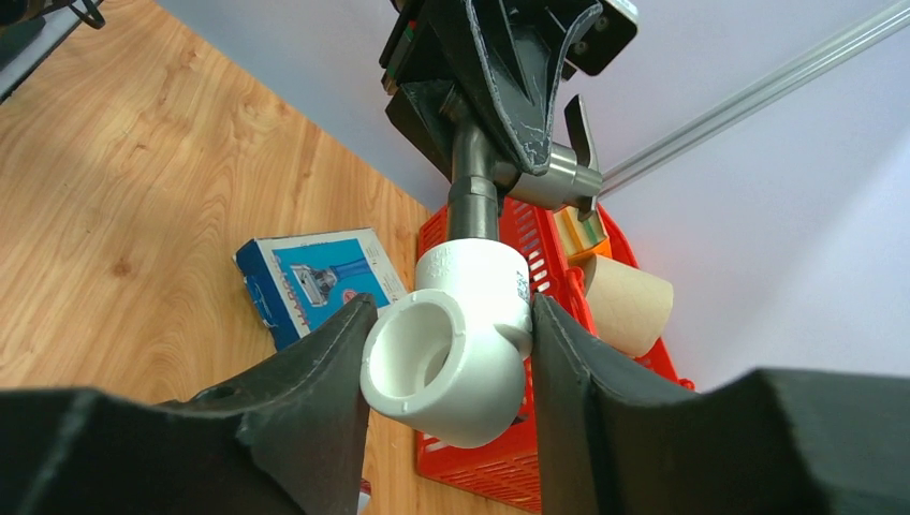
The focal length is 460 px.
The blue-and-white box at (308, 273) closer than 900 millimetres to the fingertips?
(A) Yes
(B) No
(A) Yes
Does the white elbow fitting at (453, 374) lie closer than 82 millimetres to the tips of the claw?
(A) No
(B) Yes
(B) Yes
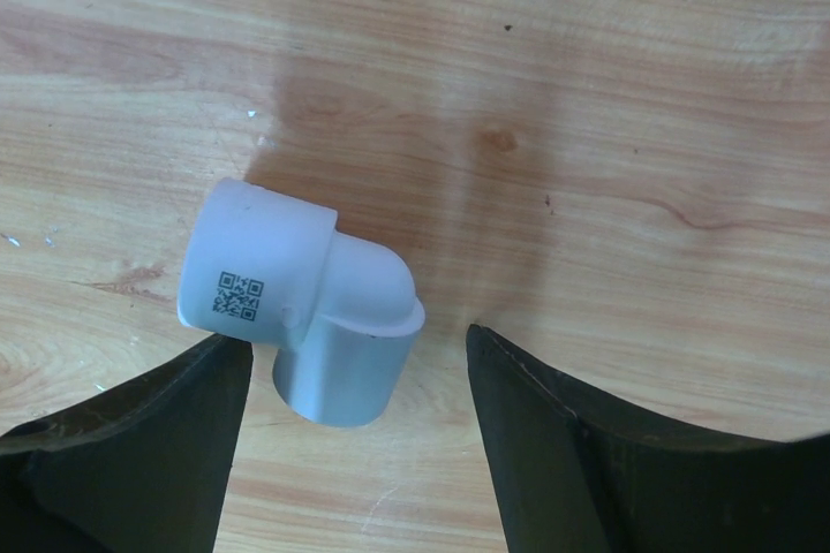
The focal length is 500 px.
The white elbow fitting at (289, 285) closer than 70 millimetres to the fingertips?
(A) Yes
(B) No
(A) Yes
